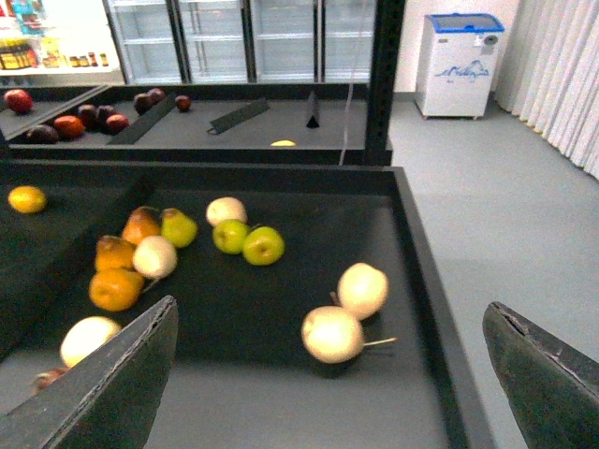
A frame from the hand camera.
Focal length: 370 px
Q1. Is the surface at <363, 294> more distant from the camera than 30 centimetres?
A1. yes

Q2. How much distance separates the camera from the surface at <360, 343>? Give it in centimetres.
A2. Measured from the camera, the surface at <360, 343> is 52.3 centimetres away.

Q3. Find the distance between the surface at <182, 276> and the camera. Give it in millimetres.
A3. The depth of the surface at <182, 276> is 717 millimetres.

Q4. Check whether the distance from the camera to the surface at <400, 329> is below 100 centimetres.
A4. yes

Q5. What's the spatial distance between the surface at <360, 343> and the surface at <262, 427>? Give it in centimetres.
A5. The surface at <360, 343> and the surface at <262, 427> sit about 17.0 centimetres from each other.

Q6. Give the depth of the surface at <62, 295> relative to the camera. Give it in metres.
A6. The estimated depth of the surface at <62, 295> from the camera is 0.698 metres.

